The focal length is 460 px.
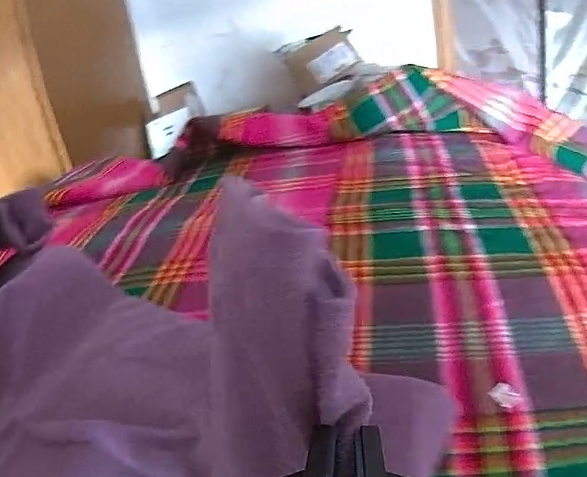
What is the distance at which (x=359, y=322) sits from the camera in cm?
25.4

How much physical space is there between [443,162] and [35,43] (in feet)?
3.320

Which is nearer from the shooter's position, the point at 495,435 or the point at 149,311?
the point at 495,435

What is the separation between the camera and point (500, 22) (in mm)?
1465

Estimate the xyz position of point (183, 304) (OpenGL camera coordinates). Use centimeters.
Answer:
(-7.4, -4.2, -30.2)

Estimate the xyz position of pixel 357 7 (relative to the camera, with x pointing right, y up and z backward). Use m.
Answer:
(0.175, 0.729, -1.299)

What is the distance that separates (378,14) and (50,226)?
1.260 metres

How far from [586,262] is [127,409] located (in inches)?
11.39

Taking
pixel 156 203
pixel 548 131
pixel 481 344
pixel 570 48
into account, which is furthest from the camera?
pixel 570 48

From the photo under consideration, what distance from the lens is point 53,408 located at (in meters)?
0.212

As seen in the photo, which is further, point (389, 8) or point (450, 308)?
point (389, 8)

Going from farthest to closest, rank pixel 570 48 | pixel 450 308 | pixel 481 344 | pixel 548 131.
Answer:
1. pixel 570 48
2. pixel 548 131
3. pixel 450 308
4. pixel 481 344

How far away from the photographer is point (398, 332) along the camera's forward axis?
24.1cm

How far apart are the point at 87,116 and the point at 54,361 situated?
1.090 meters

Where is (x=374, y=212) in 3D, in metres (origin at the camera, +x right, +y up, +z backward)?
(0.062, 0.021, -0.356)

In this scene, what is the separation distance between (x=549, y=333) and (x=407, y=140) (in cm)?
32.4

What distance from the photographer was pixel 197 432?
191 mm

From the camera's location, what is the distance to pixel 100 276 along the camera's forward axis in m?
0.314

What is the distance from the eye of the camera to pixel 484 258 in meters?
0.283

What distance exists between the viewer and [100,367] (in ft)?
0.774

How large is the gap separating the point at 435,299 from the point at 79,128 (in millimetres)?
1140

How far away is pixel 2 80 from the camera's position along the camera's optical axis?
938mm
